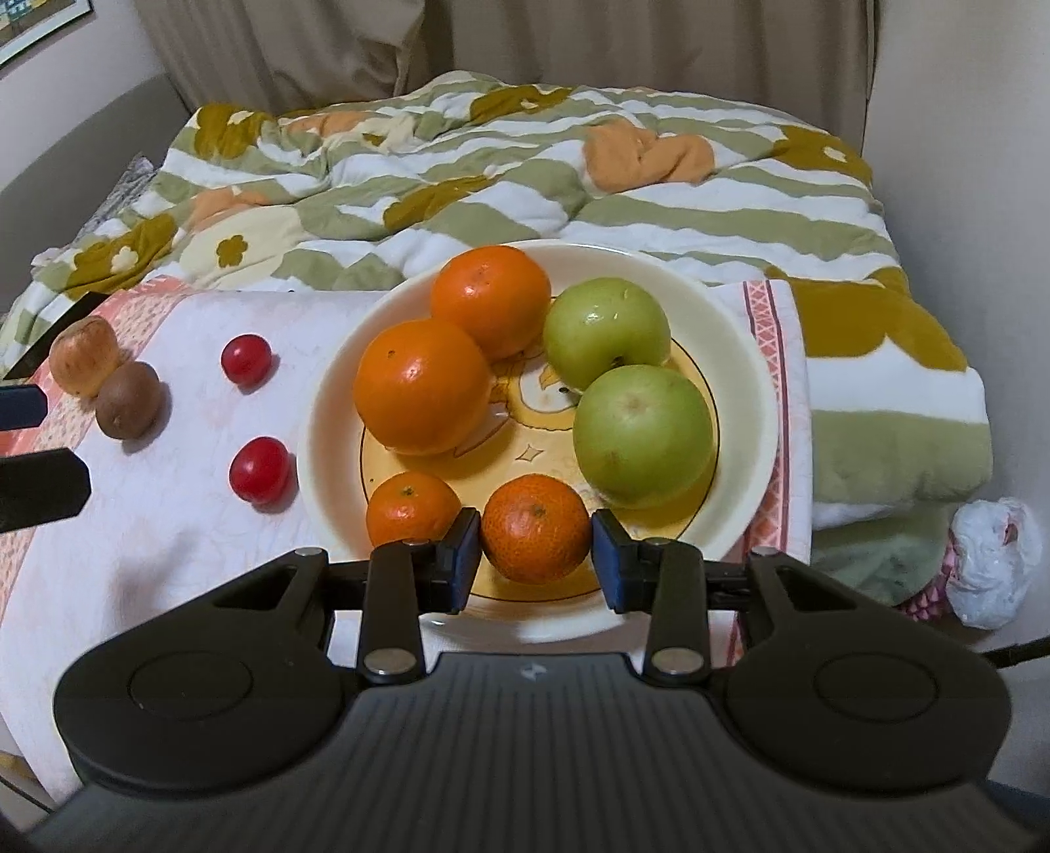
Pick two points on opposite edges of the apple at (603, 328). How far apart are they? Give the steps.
Physical size ~ 5.1 cm
Edge pixels: (544, 348), (662, 309)
Apparent size = sqrt((662 - 544)**2 + (348 - 309)**2) = 124 px
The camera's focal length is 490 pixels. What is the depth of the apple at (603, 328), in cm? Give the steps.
Distance from the camera = focal length * physical size / apparent size = 490 * 5.1 / 124 = 20.2 cm
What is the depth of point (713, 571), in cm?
9.3
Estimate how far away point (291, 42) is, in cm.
99.3
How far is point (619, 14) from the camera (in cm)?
92.2
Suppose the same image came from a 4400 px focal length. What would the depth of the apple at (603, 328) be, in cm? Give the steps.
Distance from the camera = focal length * physical size / apparent size = 4400 * 5.1 / 124 = 181.0 cm
